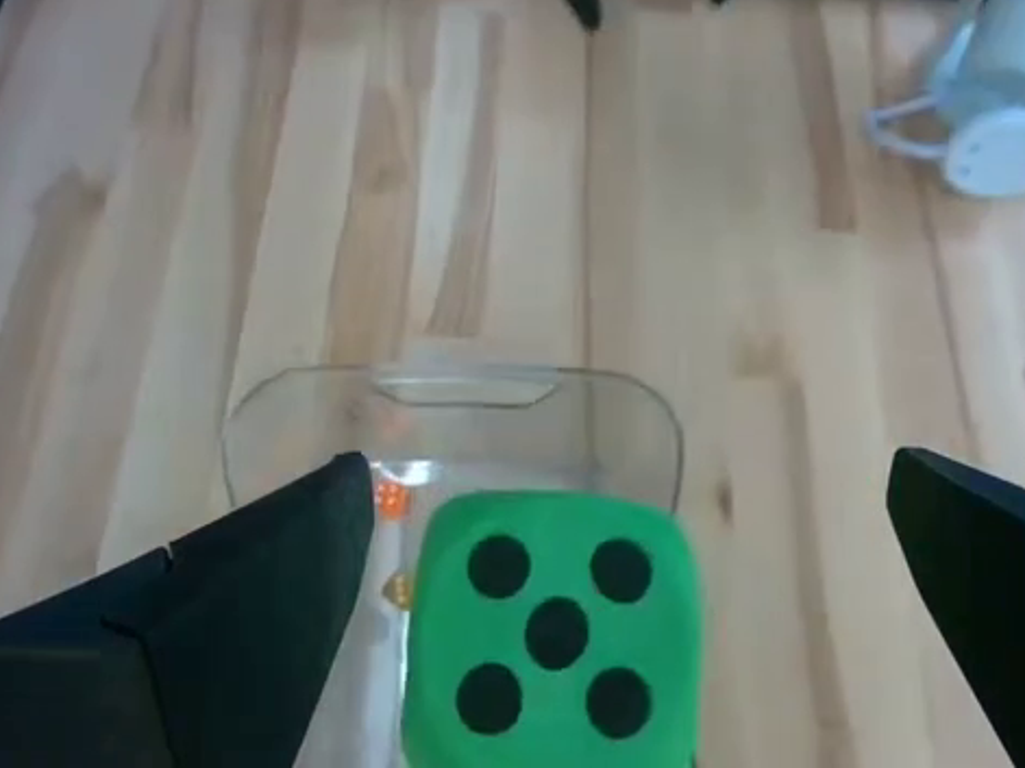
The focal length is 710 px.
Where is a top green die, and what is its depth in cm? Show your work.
Position in the image: (549, 629)
Edge pixels: (410, 629), (699, 629)
Apparent size = 699 − 410 = 289 px
Real size ≈ 7.6 cm
Depth = focal length × real size ÷ apparent size = 710 × 7.6 ÷ 289 = 18.7 cm
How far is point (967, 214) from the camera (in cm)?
44.2
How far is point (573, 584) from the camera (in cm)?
18.9
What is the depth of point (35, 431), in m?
0.354
